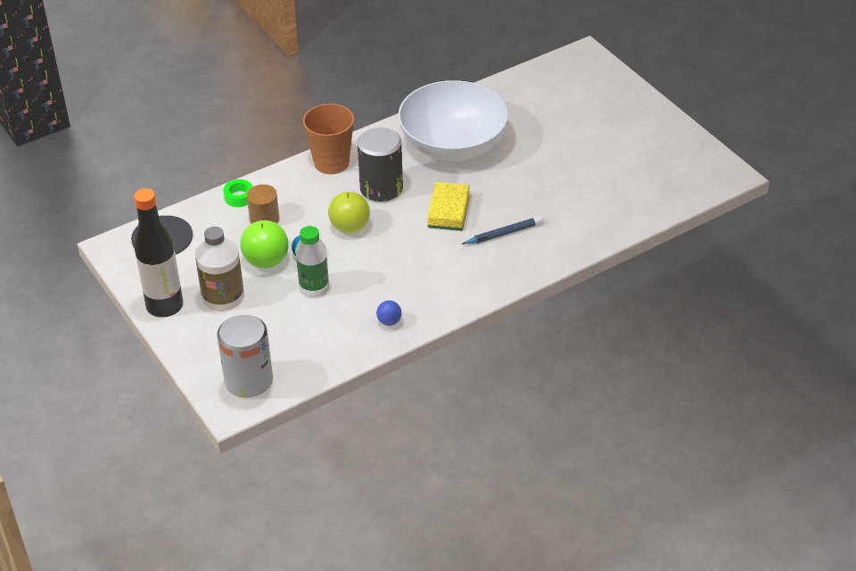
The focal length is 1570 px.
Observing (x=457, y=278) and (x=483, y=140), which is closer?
(x=457, y=278)

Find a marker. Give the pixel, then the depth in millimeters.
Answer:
[505, 230], 2606 millimeters

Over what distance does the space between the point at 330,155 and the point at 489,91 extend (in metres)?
0.318

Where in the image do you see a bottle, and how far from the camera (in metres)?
[219, 271], 2.437 metres

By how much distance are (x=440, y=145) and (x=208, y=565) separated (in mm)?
922

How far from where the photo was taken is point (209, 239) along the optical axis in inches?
95.14

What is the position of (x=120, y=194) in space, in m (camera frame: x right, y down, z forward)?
(-0.736, -0.219, 3.766)

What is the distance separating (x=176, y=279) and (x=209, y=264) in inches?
2.59

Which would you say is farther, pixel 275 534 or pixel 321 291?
pixel 275 534

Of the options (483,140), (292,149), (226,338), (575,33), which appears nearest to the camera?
(226,338)

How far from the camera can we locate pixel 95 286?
3540mm

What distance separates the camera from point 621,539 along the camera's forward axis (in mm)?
3024

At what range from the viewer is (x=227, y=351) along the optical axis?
2.299 meters

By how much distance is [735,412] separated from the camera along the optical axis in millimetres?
3249

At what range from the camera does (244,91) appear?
4.047 metres

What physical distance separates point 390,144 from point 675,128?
1.777 feet

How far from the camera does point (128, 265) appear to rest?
2.576 m

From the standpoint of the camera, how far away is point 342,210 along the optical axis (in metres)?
2.580

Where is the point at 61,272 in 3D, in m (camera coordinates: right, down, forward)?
(-0.835, -0.029, 3.575)
